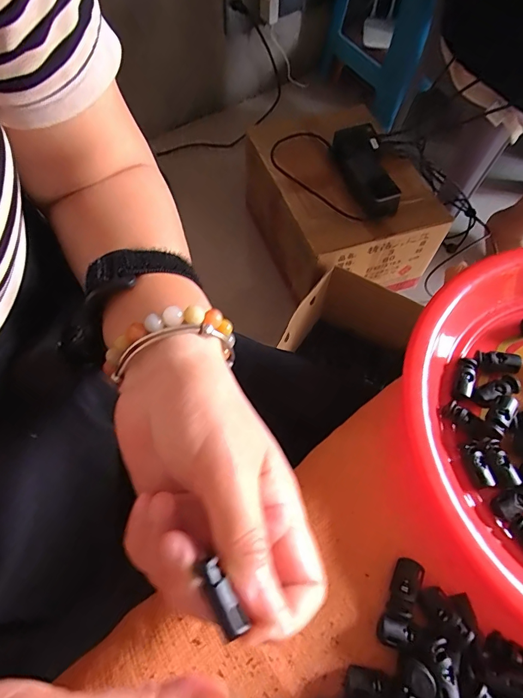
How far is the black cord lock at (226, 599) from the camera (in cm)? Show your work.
Edges: (200, 559), (240, 636)
True size ≈ 3.1 cm
Size in the image = sqrt((240 - 200)^2 + (636 - 559)^2) = 87 px
Focal length ≈ 410 px
Depth = focal length * true size / size in the image = 410 * 3.1 / 87 = 14.6 cm
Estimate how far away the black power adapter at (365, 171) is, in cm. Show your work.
Edges: (347, 127), (384, 218)
True size ≈ 18.6 cm
Size in the image = sqrt((384 - 347)^2 + (218 - 127)^2) = 98 px
Depth = focal length * true size / size in the image = 410 * 18.6 / 98 = 77.8 cm
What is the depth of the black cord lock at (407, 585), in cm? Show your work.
Edges: (411, 559), (397, 620)
True size ≈ 3.2 cm
Size in the image = sqrt((411 - 397)^2 + (620 - 559)^2) = 63 px
Depth = focal length * true size / size in the image = 410 * 3.2 / 63 = 20.8 cm
